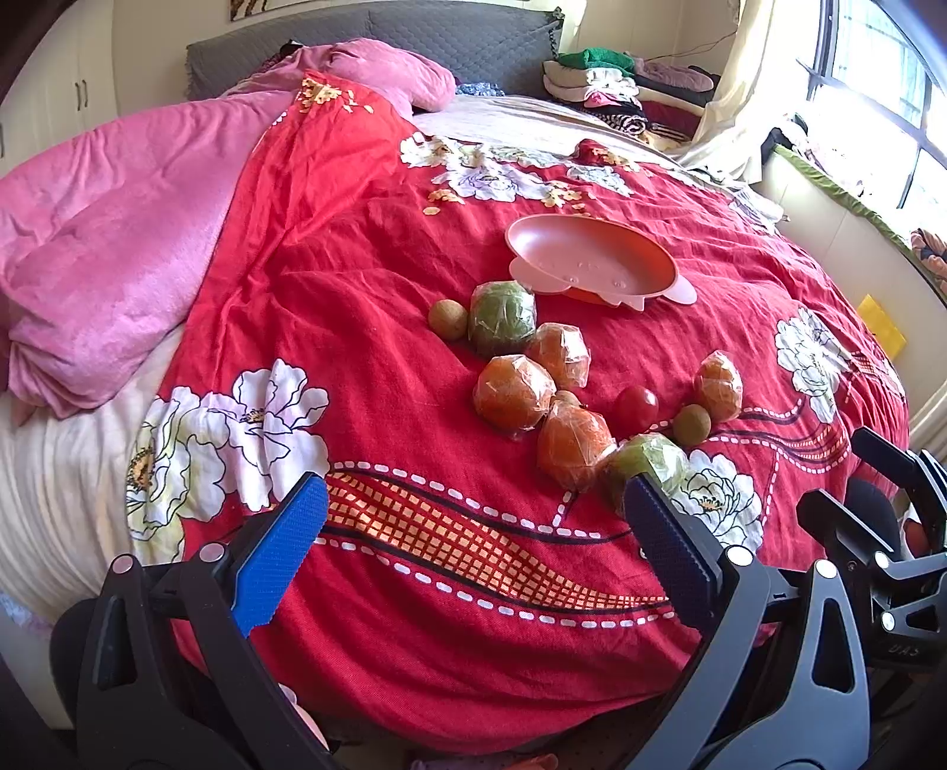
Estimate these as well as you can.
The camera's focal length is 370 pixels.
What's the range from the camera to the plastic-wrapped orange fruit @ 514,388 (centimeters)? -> 18.0 cm.
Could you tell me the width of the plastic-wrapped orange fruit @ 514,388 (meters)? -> 0.039 m.
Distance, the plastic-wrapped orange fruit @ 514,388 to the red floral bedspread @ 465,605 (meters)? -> 0.106 m.
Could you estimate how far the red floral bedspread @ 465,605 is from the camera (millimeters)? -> 137 mm.
